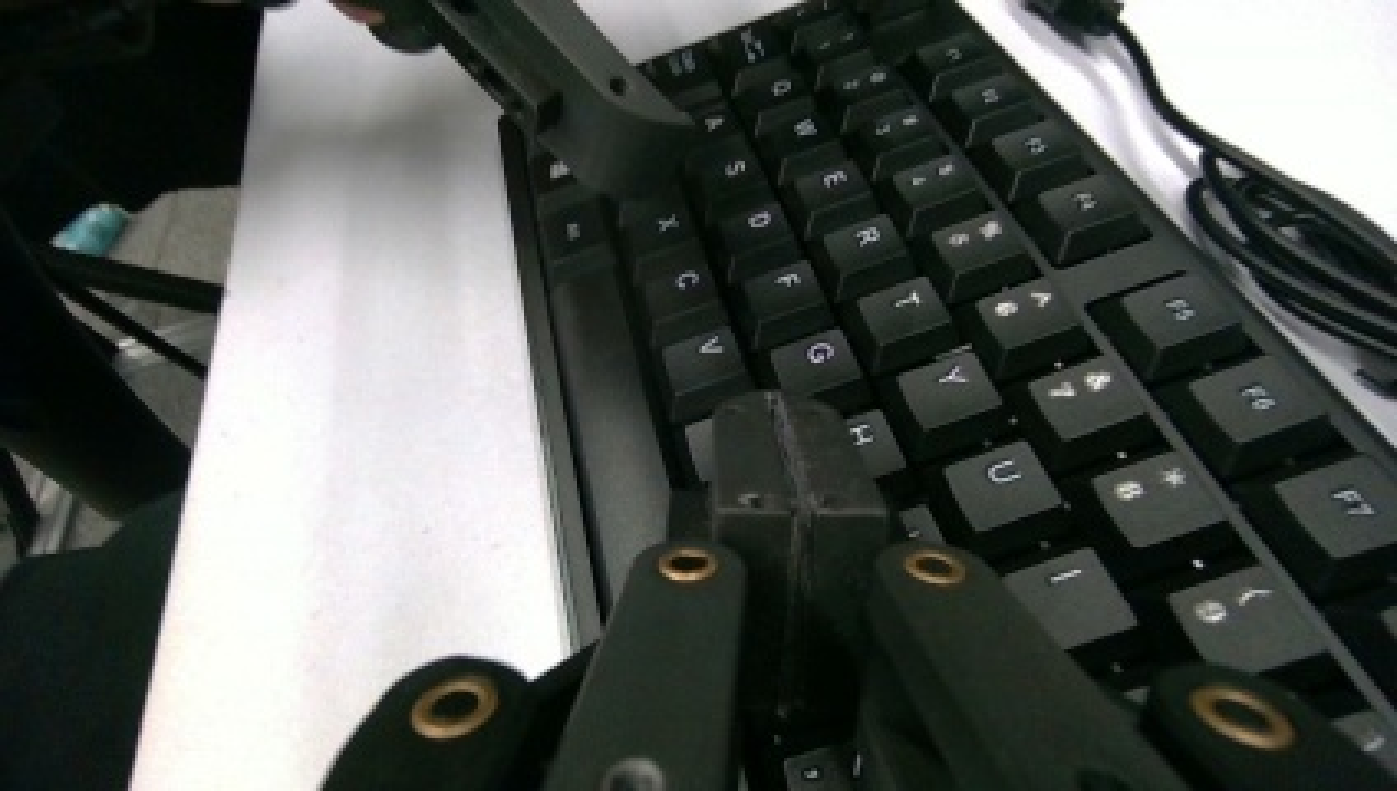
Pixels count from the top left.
Prompt: What's the minimum gripper opening that fits around the key at 920,311? [centimetres]
Response: 1.6

